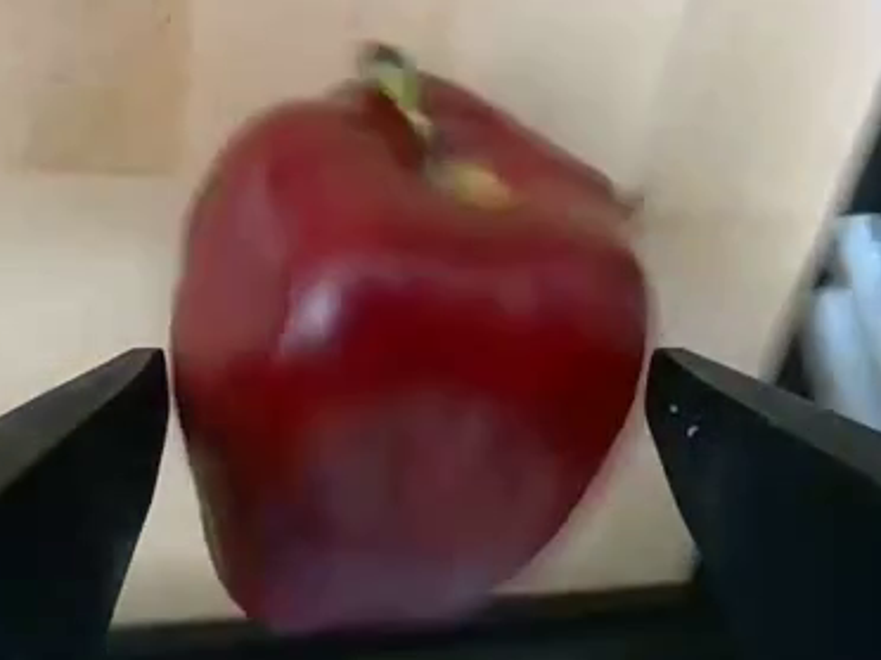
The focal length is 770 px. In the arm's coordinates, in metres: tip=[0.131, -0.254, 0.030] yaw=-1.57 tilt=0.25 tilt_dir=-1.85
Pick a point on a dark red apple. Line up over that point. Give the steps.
Dark red apple: pixel (401, 356)
Spot straight below the gripper: (342, 258)
Error right in the image ≈ -0.008 m, after correcting for the viewing angle (in raw pixels, the point is right of the landing spot)
Error up in the image ≈ 0.017 m, after correcting for the viewing angle (in raw pixels, the point is below the landing spot)
Image right, in the arm's axes = (cos(yaw), sin(yaw)) = (cos(-1.57), sin(-1.57)) = (0.001, -1.000)
Image up, in the arm's axes = (-sin(yaw), cos(yaw)) = (1.000, 0.001)
Move = error right × image right + error up × image up = -0.008 × (0.001, -1.000) + 0.017 × (1.000, 0.001) = (0.017, 0.008) m
New position = tip + move = (0.131, -0.254) + (0.017, 0.008) = (0.148, -0.246) m
Length of the move = √(0.017² + 0.008²) = 0.019 m
Lined up before the move (within 0.02 m)? 0.019 < 0.02, so yes
